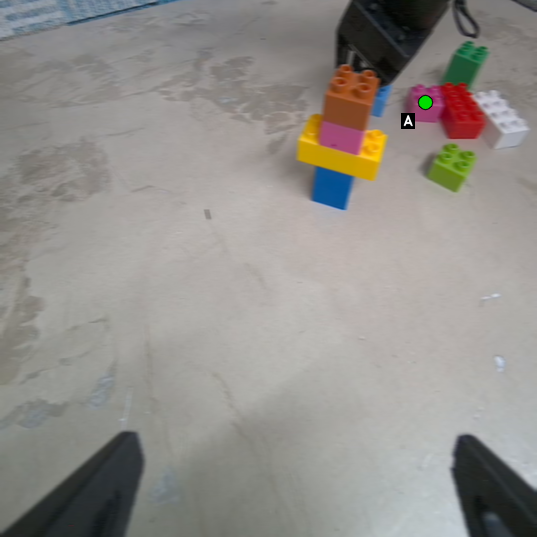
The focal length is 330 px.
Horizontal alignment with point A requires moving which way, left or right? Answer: right
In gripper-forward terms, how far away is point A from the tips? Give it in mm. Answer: 318mm
